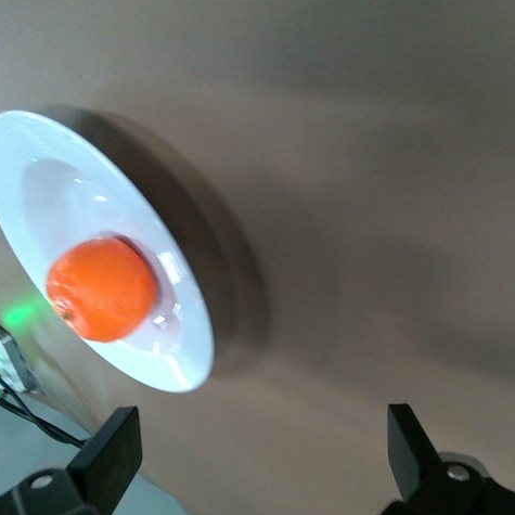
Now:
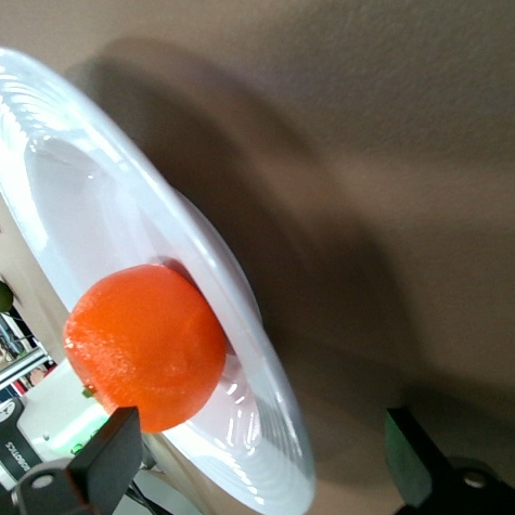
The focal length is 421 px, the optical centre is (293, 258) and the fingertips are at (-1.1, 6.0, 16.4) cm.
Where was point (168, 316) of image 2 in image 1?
[126, 273]
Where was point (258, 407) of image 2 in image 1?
[180, 329]
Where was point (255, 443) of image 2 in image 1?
[174, 352]
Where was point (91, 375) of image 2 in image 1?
[77, 307]
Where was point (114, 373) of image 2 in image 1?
[93, 306]
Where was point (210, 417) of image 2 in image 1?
[141, 340]
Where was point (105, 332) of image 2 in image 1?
[88, 281]
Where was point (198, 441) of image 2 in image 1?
[126, 354]
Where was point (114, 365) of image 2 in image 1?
[93, 301]
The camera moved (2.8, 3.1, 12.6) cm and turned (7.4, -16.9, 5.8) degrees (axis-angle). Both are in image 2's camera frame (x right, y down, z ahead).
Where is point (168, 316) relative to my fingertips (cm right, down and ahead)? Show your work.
Match in image 1: (126, 273)
Lens distortion: small
Without the rotation = (126, 273) rotated by (-7.4, 16.9, -5.8) degrees = (262, 335)
Shift in x = 262 - 168 = 94 px
Pixels from centre = 262 - 293 = -31 px
Depth = (focal length × move right - pixels from centre × move ahead) / shift = (421 × 2.8 - (-31) × 12.6) / 94 = (1178.8 - (-390.6)) / 94 = 1569.4 / 94 = 16.7 cm
Right of the camera = (x - centre x) × depth / focal length = (168 - 293) × 16.7 / 421 = -5.0 cm
Down from the camera = (y - centre y) × depth / focal length = (316 - 258) × 16.7 / 421 = 2.3 cm
From the fingertips = (right, down, depth) - fingertips = (-5.0, 2.3, 16.7) - (-1.1, 6.0, 16.4) = (-3.9, -3.7, 0.3) cm
If I closed now, would that point be between the fingertips? no
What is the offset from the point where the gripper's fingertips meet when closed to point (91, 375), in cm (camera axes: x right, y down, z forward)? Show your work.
Match in image 1: (77, 307)
Lens distortion: small
Without the rotation = (77, 307) rotated by (-7.4, 16.9, -5.8) degrees = (221, 370)
Shift in x = 221 - 91 = 130 px
Pixels from centre = 221 - 293 = -72 px
Depth = (focal length × move right - pixels from centre × move ahead) / shift = (421 × 2.8 - (-72) × 12.6) / 130 = (1178.8 - (-907.2)) / 130 = 2086 / 130 = 16.0 cm
Right of the camera = (x - centre x) × depth / focal length = (91 - 293) × 16.0 / 421 = -7.7 cm
Down from the camera = (y - centre y) × depth / focal length = (375 - 258) × 16.0 / 421 = 4.4 cm
From the fingertips = (right, down, depth) - fingertips = (-7.7, 4.4, 16.0) - (-1.1, 6.0, 16.4) = (-6.6, -1.6, -0.4) cm
If I closed now, would that point be between the fingertips? no
